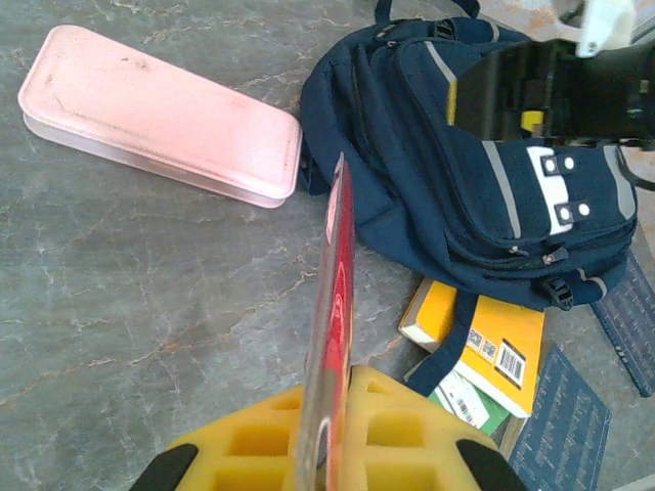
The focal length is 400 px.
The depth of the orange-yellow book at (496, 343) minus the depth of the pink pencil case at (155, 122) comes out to 3.3 inches.
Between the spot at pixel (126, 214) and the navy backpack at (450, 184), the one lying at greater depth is the navy backpack at (450, 184).
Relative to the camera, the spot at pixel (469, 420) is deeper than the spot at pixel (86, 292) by 3.7 inches.
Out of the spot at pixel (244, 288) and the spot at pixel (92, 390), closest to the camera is the spot at pixel (92, 390).
